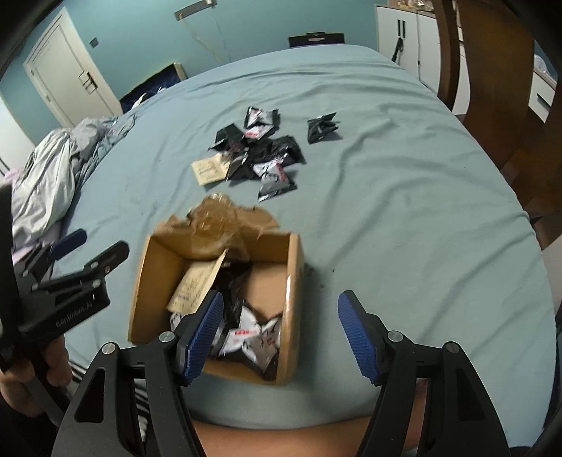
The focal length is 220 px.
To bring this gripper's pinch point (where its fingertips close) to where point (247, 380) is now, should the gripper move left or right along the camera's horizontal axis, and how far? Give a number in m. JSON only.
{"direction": "left", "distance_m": 0.028}

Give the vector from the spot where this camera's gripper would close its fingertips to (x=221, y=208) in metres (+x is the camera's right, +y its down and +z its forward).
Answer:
(-0.054, -0.062, 0.056)

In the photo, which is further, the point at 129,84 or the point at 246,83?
the point at 129,84

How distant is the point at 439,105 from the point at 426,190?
301 mm

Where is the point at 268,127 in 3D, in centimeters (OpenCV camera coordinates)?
(-2.1, -18.4, 32.7)

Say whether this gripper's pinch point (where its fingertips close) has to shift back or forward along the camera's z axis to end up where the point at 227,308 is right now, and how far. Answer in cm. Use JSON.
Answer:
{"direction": "forward", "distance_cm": 8.3}

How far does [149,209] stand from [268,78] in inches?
18.73

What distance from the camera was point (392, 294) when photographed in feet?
0.65

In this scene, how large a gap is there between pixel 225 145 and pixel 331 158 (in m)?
0.17

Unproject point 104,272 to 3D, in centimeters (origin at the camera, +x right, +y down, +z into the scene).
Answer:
(-14.5, 2.9, 13.2)

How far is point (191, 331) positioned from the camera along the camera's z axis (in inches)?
3.08

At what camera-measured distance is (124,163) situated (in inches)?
18.39

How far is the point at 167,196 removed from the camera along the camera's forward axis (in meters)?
0.34

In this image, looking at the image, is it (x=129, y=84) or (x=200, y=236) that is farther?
(x=129, y=84)

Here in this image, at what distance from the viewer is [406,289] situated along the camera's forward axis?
0.642 ft

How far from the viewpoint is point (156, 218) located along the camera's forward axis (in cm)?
32.0

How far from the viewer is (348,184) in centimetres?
26.9

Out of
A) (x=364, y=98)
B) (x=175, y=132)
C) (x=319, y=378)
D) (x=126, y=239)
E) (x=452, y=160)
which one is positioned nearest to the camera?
(x=319, y=378)

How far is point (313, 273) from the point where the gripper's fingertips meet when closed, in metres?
0.10

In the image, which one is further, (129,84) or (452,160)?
(129,84)

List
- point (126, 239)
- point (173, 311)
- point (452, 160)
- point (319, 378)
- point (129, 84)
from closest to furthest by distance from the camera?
point (319, 378) < point (173, 311) < point (452, 160) < point (126, 239) < point (129, 84)

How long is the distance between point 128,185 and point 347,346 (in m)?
0.53

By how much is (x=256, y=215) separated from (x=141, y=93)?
205.9cm

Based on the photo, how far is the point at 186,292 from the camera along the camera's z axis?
22.9 cm

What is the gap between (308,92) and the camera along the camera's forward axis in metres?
0.40

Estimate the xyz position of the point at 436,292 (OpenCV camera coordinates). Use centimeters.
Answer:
(16.8, 5.9, 18.4)

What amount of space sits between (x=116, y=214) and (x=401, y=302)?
51.6 centimetres
